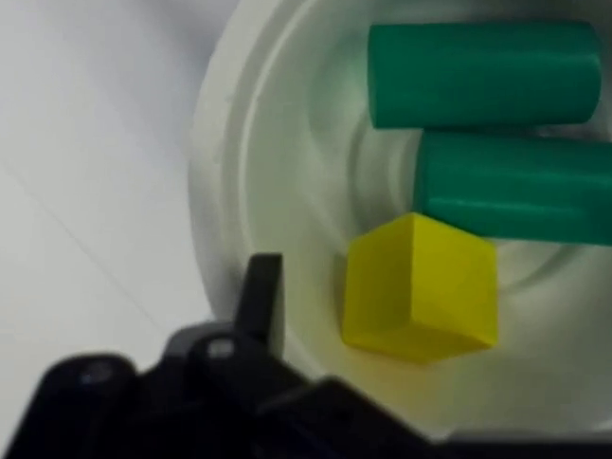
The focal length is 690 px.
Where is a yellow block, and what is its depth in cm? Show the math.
Position in the image: (419, 320)
Opposite edges: (345, 288), (496, 288)
Size in pixels = 496 - 345 = 151 px
Physical size ≈ 4.1 cm
Distance from the camera = focal length · physical size / size in pixels = 690 · 4.1 / 151 = 18.7 cm
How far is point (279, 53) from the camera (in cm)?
16.7
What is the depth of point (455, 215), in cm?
19.2
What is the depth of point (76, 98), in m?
0.216
